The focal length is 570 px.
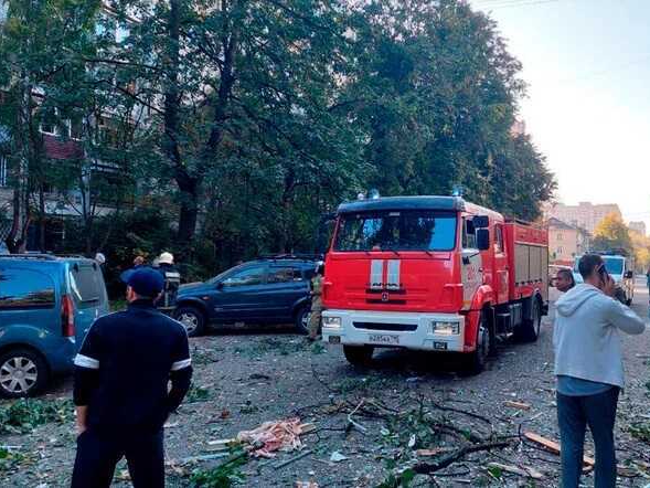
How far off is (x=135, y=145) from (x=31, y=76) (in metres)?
3.43

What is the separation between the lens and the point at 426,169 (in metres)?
27.9

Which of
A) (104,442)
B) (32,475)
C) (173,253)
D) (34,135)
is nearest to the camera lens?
(104,442)

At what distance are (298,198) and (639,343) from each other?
515 inches

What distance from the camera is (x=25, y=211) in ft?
63.2

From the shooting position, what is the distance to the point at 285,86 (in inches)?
770

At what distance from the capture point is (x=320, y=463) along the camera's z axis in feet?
17.4

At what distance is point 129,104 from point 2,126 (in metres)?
3.82

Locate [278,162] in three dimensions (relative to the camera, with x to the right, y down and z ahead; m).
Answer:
(-1.52, -2.66, 18.92)

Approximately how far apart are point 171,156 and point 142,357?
16.6 meters

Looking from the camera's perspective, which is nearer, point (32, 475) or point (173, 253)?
point (32, 475)

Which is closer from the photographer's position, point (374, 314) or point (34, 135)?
point (374, 314)

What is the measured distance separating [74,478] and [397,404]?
4.70m

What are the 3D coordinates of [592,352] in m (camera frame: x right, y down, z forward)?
(1.85, 0.75, 3.94)

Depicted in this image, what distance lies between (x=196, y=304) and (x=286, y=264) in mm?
2395

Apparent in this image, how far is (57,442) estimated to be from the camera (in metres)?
6.07

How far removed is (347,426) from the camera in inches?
242

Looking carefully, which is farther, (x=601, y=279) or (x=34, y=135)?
(x=34, y=135)

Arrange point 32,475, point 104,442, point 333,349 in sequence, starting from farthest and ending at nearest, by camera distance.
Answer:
point 333,349
point 32,475
point 104,442

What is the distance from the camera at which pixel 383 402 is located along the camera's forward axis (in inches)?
283

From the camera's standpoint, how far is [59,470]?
5229mm

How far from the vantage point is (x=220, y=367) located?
10.1 metres

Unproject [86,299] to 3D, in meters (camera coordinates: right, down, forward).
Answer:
(-3.49, 0.82, 8.51)
